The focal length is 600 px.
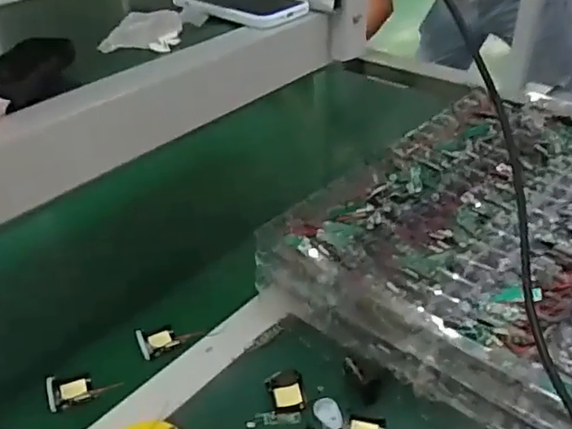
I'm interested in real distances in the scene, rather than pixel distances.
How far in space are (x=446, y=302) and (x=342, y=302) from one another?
10.0 centimetres

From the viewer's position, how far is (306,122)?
136.0 cm

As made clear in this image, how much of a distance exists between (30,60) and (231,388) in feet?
1.179

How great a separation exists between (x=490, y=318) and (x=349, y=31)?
13.20 inches

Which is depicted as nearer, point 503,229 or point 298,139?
point 503,229

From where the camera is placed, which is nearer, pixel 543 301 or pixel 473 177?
pixel 543 301

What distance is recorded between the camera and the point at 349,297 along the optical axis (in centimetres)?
59.7

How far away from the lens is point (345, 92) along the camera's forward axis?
1.382 metres

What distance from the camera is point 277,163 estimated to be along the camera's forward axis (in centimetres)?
132.1

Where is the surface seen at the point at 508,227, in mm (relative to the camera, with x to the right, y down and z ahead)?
(243, 14, 662)

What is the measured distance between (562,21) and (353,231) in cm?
126.4

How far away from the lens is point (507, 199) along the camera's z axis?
70.9cm

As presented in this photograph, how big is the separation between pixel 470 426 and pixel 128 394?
33.7cm

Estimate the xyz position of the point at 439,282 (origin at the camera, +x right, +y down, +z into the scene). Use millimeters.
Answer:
(151, 67, 595)

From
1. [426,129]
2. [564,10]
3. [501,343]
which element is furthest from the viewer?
[564,10]

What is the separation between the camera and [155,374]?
2.064 ft

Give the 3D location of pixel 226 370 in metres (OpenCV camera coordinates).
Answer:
(-0.062, 0.163, 0.621)

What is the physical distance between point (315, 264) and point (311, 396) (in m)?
0.131

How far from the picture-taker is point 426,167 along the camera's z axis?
737 millimetres

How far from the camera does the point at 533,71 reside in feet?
5.622

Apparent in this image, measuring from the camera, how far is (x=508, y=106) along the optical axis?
34.81 inches

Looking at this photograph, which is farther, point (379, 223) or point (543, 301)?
point (379, 223)

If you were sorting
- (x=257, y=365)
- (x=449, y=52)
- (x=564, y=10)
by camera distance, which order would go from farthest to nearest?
(x=449, y=52)
(x=564, y=10)
(x=257, y=365)
